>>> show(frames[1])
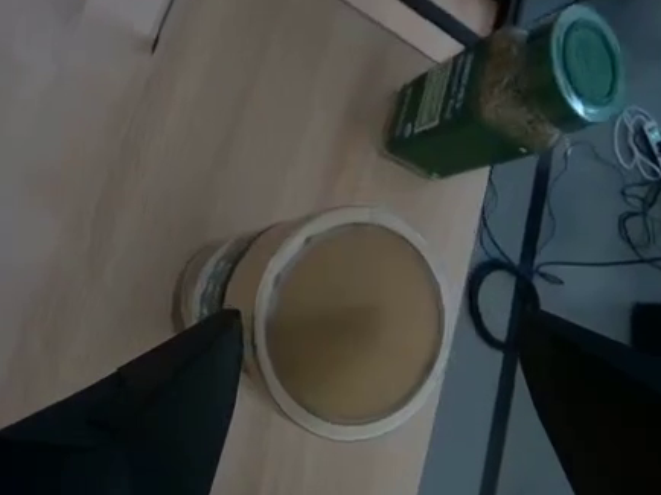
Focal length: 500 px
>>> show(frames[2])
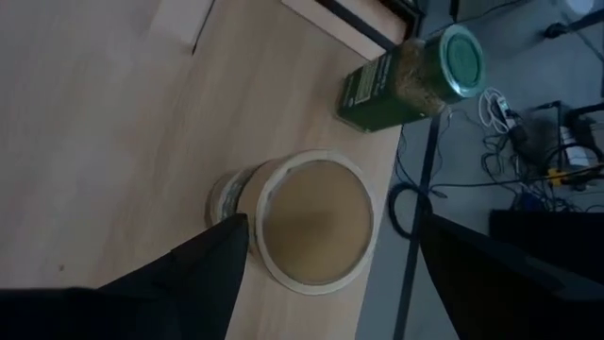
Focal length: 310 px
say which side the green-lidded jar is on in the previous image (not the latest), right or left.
right
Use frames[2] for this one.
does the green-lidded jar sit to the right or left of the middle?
right
